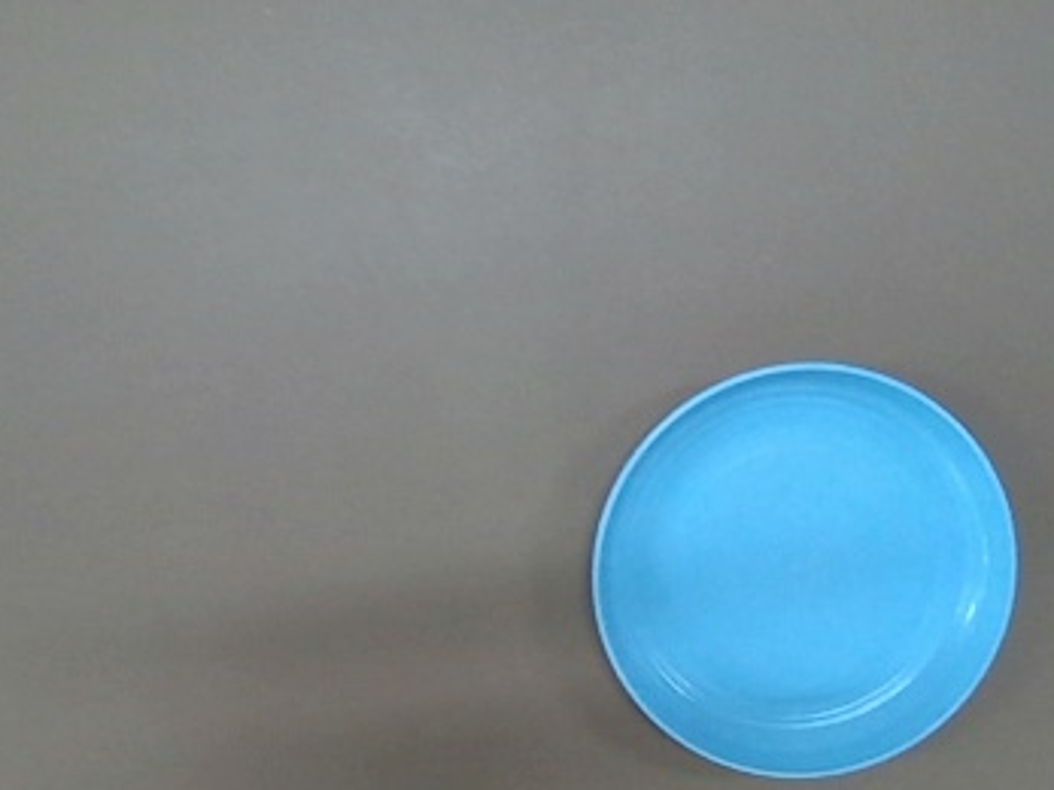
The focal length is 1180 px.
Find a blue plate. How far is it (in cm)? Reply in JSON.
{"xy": [806, 551], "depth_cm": 56.5}
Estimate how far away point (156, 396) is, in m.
0.562
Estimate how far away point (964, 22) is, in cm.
53.7
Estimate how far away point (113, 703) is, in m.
0.580
